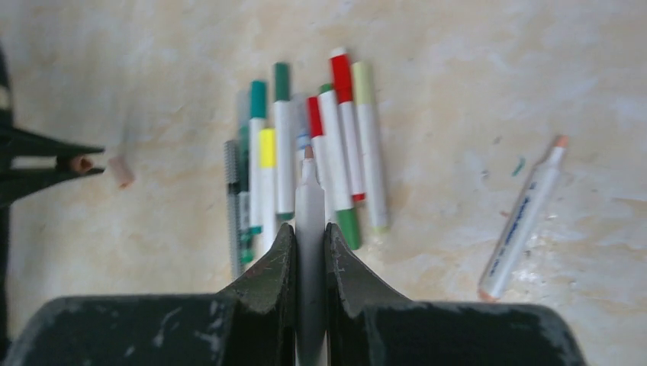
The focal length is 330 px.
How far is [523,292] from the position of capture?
0.684 feet

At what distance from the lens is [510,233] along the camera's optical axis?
0.207 meters

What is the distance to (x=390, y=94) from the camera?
9.24 inches

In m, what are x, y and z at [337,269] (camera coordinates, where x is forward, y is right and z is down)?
(0.095, 0.004, 0.024)

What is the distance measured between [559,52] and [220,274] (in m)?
0.299

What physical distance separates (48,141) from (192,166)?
0.107 meters

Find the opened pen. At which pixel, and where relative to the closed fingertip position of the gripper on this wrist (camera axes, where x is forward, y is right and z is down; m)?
[309,194], offset (-0.016, -0.002, -0.017)

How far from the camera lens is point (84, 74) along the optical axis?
34.4 cm

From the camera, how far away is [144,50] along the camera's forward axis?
0.314 metres

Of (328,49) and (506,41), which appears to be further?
(328,49)

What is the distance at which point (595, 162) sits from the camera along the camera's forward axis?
7.62 inches

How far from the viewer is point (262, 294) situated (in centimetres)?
7.6

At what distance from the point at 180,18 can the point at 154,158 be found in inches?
5.17

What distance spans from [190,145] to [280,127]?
0.097 metres

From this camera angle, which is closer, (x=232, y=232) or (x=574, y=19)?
(x=574, y=19)

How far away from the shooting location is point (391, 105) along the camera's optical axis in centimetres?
23.5

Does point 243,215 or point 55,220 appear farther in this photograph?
point 55,220

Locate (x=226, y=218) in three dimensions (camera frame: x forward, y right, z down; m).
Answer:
(0.286, -0.084, 0.029)
